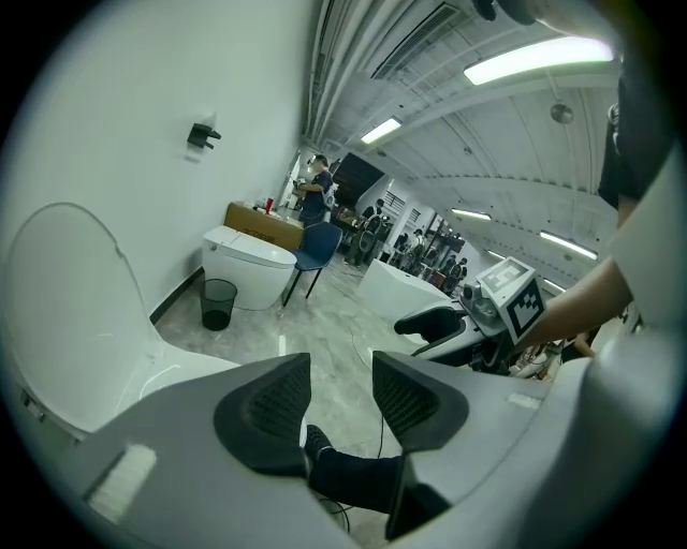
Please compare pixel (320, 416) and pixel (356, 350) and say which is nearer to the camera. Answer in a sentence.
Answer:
Pixel (320, 416) is closer.
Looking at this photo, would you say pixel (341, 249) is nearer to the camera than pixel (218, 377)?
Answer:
no
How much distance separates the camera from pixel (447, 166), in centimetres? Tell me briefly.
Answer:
Roughly 273 cm.
